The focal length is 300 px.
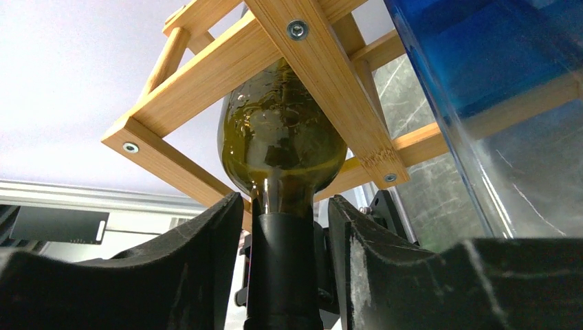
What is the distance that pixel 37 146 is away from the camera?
536 mm

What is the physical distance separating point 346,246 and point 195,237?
0.154 ft

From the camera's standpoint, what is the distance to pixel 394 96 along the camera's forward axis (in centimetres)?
36.2

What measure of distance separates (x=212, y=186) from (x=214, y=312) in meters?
0.095

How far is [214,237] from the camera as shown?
0.326ft

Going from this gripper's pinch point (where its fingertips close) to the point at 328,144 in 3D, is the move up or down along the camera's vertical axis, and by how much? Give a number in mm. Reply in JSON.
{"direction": "up", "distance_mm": 28}

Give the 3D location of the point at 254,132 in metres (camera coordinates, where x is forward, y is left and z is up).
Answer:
(0.143, 0.020, 0.015)

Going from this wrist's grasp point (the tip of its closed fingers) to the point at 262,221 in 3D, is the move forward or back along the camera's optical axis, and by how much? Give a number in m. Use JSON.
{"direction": "back", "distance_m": 0.026}

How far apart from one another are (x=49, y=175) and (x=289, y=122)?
2.172 ft

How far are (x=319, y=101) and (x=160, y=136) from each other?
0.087m

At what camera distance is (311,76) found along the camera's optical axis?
12.1cm

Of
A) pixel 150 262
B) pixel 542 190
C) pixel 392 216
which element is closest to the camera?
pixel 150 262

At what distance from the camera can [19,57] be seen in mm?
427

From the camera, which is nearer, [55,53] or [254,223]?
[254,223]

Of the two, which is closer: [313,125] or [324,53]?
[324,53]

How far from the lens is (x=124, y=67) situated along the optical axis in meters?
0.448

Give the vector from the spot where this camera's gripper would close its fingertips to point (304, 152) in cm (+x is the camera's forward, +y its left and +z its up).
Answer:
(-0.8, -1.0, 2.4)

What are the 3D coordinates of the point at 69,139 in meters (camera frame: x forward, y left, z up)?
(0.530, 0.408, 0.044)

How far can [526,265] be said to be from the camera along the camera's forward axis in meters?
0.032

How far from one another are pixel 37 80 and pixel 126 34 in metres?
0.169

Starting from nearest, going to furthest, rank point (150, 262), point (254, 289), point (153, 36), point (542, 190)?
point (150, 262)
point (254, 289)
point (542, 190)
point (153, 36)

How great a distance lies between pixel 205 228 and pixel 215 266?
14 millimetres

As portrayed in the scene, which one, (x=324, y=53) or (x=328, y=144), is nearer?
(x=324, y=53)

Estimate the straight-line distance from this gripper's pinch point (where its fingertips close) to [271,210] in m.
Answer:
0.022

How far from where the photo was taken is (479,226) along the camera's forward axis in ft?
0.689

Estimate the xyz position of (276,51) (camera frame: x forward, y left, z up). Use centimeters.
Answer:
(12.0, 0.8, 4.5)

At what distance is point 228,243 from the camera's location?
119 mm
